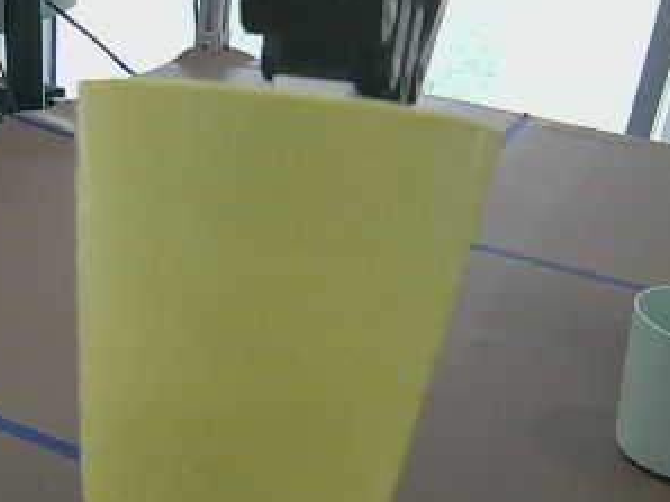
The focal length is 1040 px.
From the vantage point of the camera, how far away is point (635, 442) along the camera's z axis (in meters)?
0.580

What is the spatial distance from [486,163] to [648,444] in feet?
1.257

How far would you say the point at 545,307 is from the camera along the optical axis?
2.477ft

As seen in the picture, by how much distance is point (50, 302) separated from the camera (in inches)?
25.94

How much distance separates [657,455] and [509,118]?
654 mm

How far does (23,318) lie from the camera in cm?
63.6

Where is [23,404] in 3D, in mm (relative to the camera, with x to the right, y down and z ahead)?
(-169, 83, 551)

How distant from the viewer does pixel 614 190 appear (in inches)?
39.36

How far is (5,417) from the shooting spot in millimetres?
538

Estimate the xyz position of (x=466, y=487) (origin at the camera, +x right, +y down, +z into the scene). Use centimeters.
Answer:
(6.7, 12.1, 54.3)

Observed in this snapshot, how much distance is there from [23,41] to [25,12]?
30 millimetres

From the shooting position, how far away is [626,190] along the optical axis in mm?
1004

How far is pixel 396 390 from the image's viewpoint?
0.241 metres

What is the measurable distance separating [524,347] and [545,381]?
0.041 metres

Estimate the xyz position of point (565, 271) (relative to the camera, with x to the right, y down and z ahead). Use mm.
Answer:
(170, 16, 814)

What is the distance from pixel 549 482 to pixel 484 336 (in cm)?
15.7

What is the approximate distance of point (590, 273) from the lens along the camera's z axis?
32.28 inches
